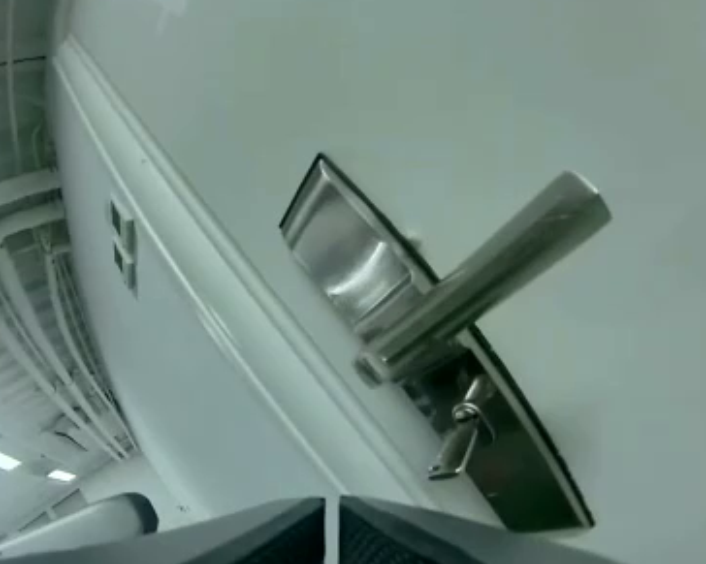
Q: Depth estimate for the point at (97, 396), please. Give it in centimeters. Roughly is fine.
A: 209
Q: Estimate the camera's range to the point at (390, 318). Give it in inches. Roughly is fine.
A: 8
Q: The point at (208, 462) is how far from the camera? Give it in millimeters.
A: 709
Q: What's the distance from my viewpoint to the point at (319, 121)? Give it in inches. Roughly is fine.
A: 8
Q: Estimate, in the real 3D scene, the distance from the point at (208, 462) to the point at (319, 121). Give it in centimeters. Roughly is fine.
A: 93
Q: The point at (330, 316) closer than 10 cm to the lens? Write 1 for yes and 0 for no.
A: 0
